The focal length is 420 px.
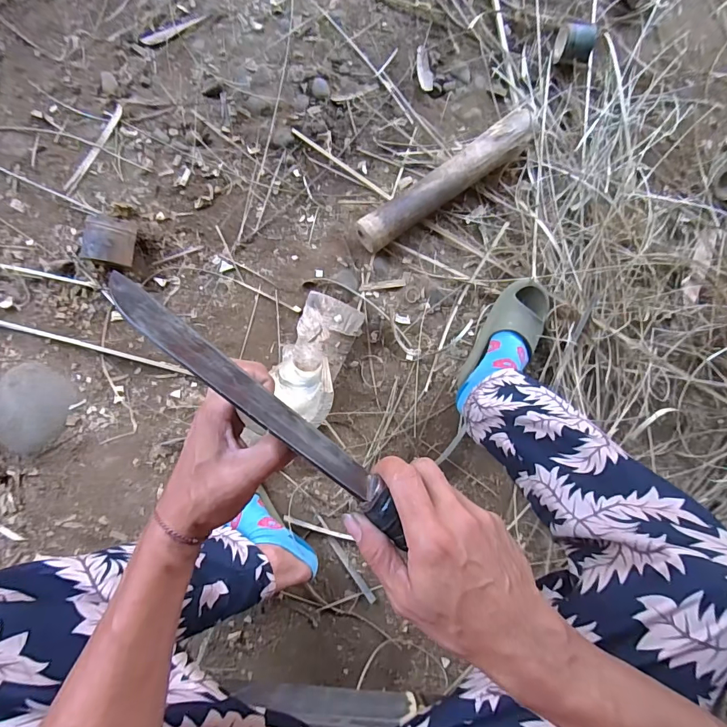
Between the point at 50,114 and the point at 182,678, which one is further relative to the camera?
the point at 50,114

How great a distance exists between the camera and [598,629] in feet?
1.253

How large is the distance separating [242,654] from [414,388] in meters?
0.545

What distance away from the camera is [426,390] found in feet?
2.611

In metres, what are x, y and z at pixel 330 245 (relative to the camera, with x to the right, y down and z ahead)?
(-0.061, -0.219, 0.790)

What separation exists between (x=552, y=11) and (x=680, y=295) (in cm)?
62.2

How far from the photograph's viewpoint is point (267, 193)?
2.576 feet

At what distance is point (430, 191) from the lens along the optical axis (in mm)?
751

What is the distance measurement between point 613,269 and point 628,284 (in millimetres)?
39

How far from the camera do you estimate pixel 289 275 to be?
77.7 cm

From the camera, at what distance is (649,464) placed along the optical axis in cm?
82.0

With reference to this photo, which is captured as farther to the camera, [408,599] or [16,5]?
[16,5]

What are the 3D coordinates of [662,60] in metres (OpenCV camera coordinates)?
(0.599, -0.607, 0.850)

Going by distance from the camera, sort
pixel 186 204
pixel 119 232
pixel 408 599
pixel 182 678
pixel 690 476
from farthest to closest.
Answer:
pixel 690 476 > pixel 186 204 > pixel 119 232 > pixel 182 678 > pixel 408 599

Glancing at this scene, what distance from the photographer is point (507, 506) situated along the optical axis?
80.5 centimetres

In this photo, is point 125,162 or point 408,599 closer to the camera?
point 408,599

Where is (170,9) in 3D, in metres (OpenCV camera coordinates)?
(-0.349, -0.638, 0.767)

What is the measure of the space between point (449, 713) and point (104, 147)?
3.121ft

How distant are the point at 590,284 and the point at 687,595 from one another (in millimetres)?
592

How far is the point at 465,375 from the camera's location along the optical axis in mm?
784

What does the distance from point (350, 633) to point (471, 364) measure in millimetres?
519

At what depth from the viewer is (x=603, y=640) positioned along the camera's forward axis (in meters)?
0.366

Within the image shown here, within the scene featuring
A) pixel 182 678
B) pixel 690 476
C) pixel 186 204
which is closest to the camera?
pixel 182 678
